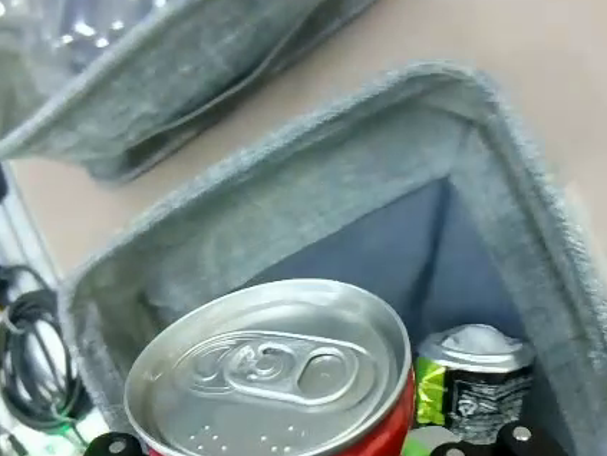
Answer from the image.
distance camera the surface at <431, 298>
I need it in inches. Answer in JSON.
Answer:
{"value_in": 10.1}
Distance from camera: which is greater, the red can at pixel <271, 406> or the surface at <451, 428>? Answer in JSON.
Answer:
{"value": "surface at <451, 428>"}
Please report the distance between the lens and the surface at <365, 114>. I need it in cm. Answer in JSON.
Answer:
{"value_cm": 19.7}
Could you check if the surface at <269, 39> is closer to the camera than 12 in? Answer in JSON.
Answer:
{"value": true}
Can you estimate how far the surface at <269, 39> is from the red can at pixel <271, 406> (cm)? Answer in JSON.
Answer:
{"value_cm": 17.6}
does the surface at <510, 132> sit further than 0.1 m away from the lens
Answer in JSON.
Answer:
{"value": true}
